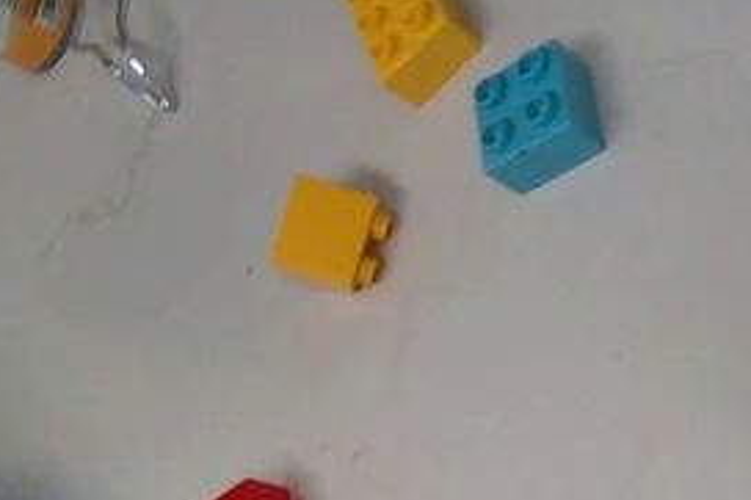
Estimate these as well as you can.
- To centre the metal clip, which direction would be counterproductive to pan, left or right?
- Right.
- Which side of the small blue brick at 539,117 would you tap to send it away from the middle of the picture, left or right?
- Left.
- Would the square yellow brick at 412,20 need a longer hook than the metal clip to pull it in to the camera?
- No.
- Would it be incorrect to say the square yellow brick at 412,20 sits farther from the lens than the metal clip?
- Yes.
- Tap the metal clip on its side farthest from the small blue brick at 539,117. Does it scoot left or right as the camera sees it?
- Right.
